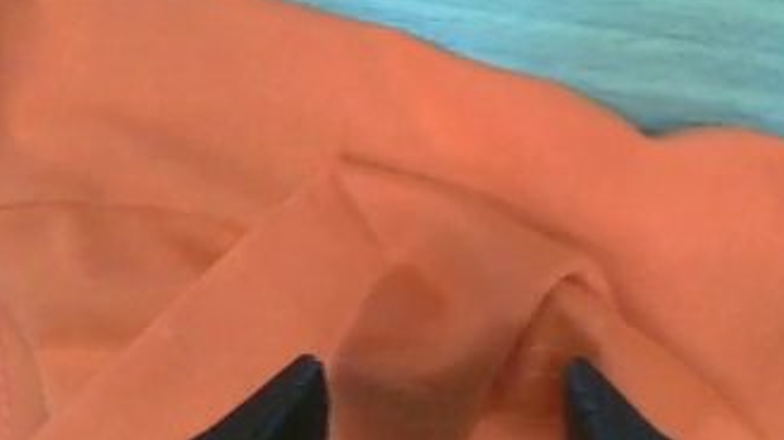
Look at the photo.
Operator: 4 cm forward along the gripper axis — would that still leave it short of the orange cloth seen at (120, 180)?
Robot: yes
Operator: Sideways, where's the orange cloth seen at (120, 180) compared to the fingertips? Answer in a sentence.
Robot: The sideways correction needed to align the end effector with the orange cloth seen at (120, 180) is 68 mm to the left.
